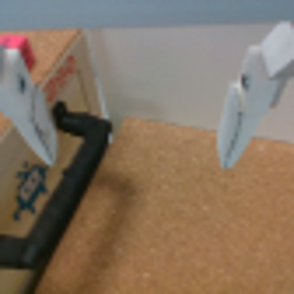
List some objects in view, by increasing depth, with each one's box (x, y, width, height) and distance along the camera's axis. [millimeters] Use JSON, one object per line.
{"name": "pink block", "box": [0, 35, 35, 35], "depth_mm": 445}
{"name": "wooden box", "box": [0, 28, 102, 266], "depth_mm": 486}

